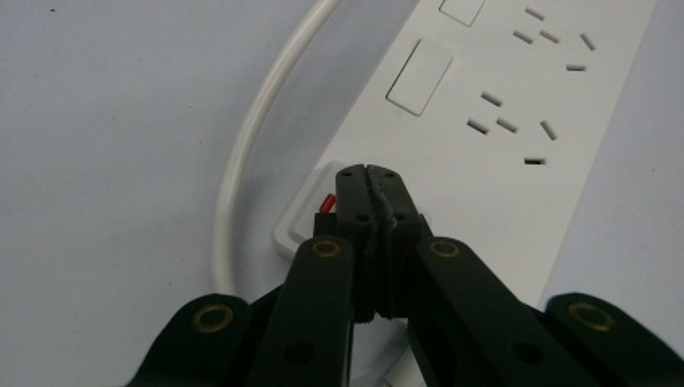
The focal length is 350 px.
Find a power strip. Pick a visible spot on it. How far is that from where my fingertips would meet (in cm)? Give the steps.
Where the fingertips would meet: pixel (373, 199), depth ~ 11.2 cm
Power strip: pixel (481, 113), depth ~ 12.4 cm
Ahead = object depth - fingertip depth = 12.4 - 11.2 = 1.2 cm
Right of the fingertips ~ 4.0 cm
Down from the fingertips ~ -3.0 cm
Straight-line distance = sqrt(ahead**2 + right**2 + down**2) = sqrt(1.2**2 + 4.0**2 + (-3.0)**2) = 5.1 cm
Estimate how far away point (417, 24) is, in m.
0.129
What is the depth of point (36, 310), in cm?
11.9
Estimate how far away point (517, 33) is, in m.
0.133
